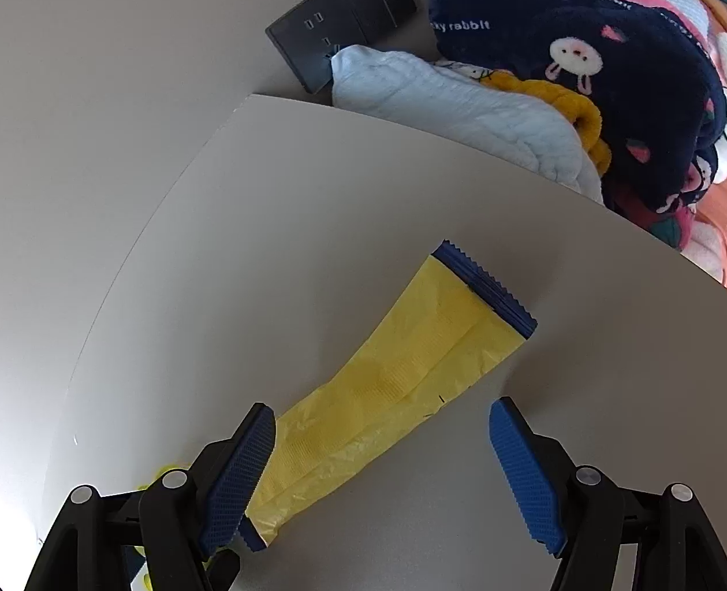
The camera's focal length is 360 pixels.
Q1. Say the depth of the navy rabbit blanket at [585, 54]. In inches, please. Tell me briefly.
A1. It's roughly 7.4 inches from the lens.

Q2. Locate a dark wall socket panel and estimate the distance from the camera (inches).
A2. [342, 14], 10.0 inches

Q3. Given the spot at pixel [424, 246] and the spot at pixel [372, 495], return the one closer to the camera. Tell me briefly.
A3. The spot at pixel [372, 495] is in front.

